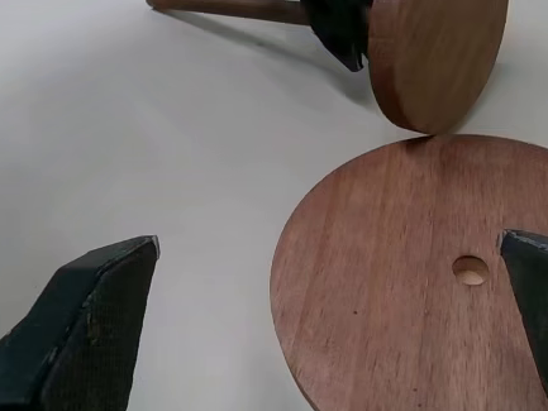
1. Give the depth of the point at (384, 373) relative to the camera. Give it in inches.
5.9 in.
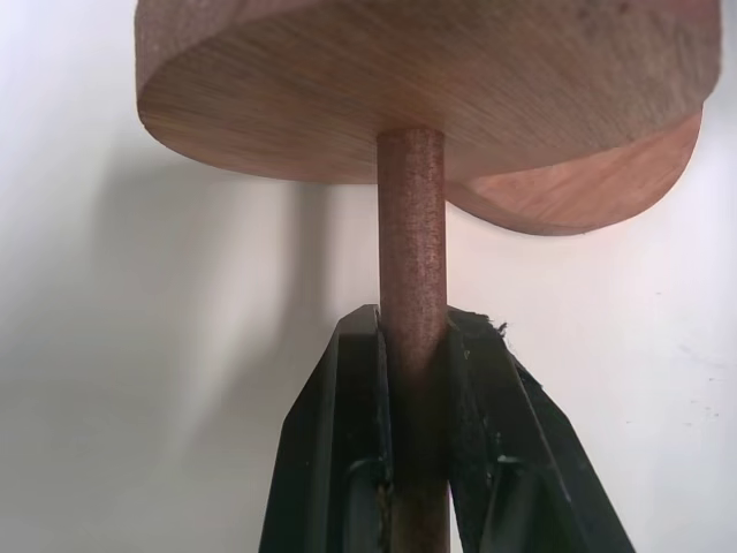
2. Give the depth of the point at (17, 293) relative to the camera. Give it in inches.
4.5 in.
